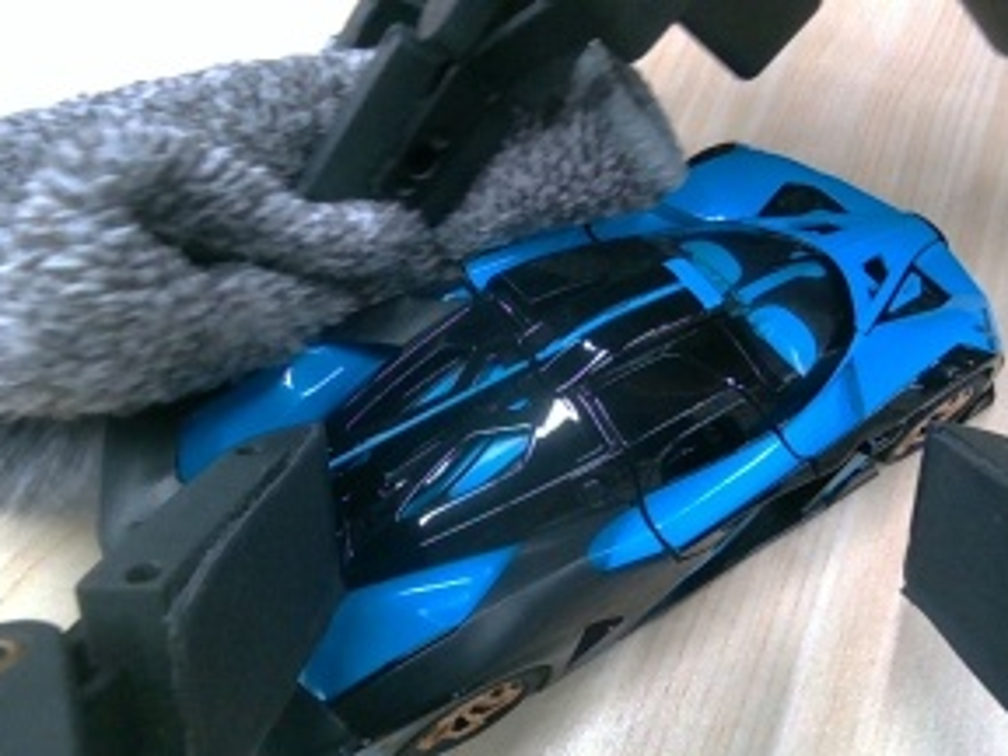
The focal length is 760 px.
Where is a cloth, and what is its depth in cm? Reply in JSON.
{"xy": [92, 260], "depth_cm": 10.1}
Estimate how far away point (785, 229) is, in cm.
14.0
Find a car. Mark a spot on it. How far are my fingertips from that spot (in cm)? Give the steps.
Where the fingertips would meet: pixel (614, 471), depth ≈ 11.4 cm
Car: pixel (596, 411), depth ≈ 10.9 cm
Ahead = object depth − fingertip depth = 10.9 − 11.4 = -0.5 cm
Right of the fingertips ≈ -0.3 cm
Down from the fingertips ≈ -0.9 cm
Total distance = √(ahead² + right² + down²) = √((-0.5)² + (-0.3)² + (-0.9)²) = 1.1 cm
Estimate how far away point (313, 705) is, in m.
0.08
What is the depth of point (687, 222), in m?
0.14
